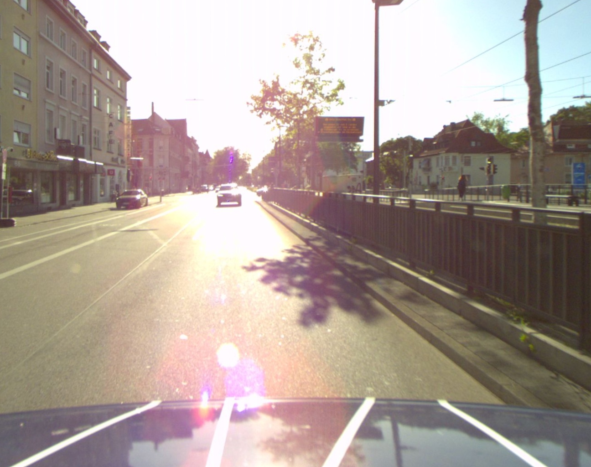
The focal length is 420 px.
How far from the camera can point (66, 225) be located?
17.9 meters

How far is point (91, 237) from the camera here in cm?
1365

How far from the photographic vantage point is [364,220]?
26.8 feet

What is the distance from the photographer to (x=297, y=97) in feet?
55.5

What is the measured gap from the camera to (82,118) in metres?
31.4

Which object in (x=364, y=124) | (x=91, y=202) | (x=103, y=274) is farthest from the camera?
(x=91, y=202)

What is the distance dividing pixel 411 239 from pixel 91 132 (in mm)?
34995

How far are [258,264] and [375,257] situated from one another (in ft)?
8.25

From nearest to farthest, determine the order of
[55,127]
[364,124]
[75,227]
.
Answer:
[364,124] → [75,227] → [55,127]

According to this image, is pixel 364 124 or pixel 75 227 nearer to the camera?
pixel 364 124

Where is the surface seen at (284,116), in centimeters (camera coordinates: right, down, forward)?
(-52, -473, 1646)

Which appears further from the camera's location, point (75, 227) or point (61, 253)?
point (75, 227)

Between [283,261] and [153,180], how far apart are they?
59020 mm

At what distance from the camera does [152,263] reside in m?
8.88

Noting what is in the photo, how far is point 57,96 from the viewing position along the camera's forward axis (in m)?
26.5

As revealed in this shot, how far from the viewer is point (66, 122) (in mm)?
28446

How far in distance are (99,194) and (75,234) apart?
24.4 meters

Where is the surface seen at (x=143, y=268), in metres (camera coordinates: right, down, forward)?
(-3.23, 0.74, 8.44)

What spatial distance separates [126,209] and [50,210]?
5524 millimetres

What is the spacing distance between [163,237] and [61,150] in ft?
65.2

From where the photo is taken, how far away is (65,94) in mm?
28128

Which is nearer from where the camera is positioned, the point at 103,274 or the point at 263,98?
the point at 103,274

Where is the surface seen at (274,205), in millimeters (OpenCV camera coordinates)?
(-1471, -1772, 25526)
